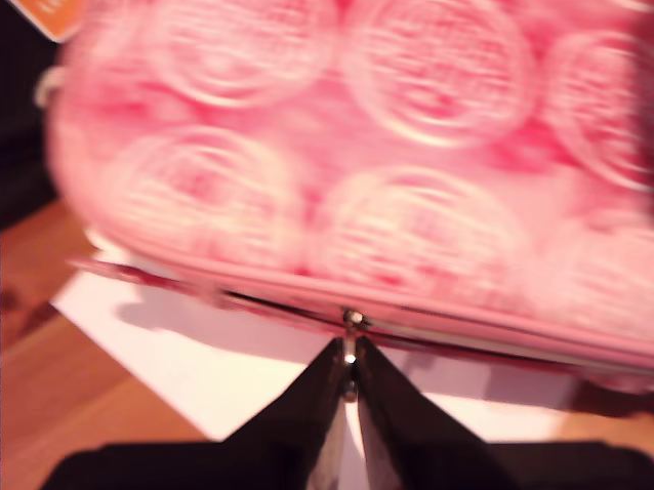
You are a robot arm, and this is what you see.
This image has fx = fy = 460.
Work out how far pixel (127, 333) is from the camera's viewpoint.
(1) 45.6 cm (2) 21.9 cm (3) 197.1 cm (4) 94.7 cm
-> 2
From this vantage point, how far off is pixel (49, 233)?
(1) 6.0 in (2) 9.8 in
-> 2
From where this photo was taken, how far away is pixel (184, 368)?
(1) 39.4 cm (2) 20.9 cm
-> 2
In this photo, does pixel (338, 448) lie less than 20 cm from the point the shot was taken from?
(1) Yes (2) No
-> 1
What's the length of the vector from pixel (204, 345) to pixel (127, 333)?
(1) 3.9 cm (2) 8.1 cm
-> 1
